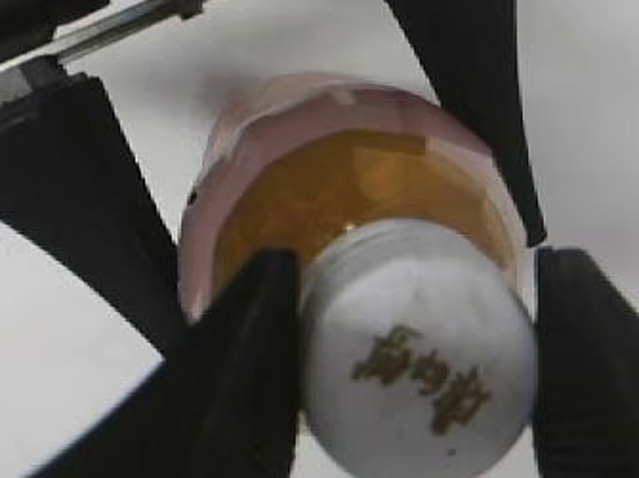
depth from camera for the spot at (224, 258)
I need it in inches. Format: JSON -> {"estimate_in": 5.8}
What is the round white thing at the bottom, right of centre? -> It is a white cap with gold markings on top.
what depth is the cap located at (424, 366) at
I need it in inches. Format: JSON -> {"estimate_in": 4.3}
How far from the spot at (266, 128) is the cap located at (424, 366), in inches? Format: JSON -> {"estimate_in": 2.6}
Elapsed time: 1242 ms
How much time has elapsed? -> 1242 ms
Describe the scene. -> A close-up view shows a rounded container with a white cap bearing gold markings, and a pinkish body with an amber-brown area. Black gripper fingers and other dark parts surround it. The background is a plain, pale surface.
